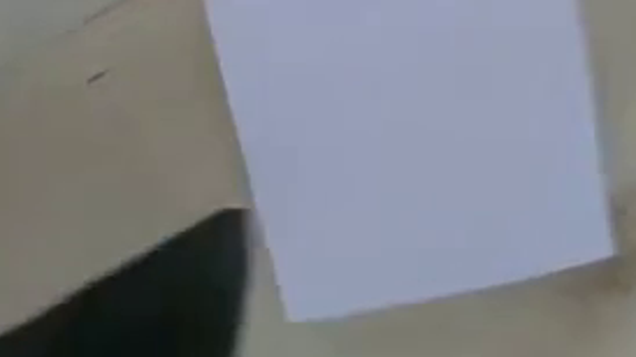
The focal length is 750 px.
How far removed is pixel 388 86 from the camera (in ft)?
0.537

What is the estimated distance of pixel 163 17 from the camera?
161 millimetres

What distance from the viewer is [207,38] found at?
0.162m

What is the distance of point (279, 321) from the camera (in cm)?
18.4

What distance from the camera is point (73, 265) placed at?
0.594 feet

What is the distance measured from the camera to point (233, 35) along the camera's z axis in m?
0.161

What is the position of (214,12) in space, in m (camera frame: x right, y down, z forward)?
(-0.022, -0.035, 0.160)

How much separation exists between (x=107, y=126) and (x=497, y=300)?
0.098 m

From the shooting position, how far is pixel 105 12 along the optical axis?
161mm

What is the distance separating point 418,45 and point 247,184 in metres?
0.050

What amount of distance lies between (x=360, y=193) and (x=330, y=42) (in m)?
0.035

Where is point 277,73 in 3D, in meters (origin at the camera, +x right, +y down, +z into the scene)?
(-0.009, -0.023, 0.163)

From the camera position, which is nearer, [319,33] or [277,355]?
[319,33]

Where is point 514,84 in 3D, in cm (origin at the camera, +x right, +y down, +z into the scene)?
(4.3, -2.1, 16.2)

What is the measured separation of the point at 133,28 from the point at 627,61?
10.8cm

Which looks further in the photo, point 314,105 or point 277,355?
point 277,355

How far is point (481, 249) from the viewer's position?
175 mm

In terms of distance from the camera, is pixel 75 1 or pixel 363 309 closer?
pixel 75 1

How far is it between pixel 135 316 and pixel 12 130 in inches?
4.39

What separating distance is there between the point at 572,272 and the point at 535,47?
2.18 inches

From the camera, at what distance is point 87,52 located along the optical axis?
16.4 cm
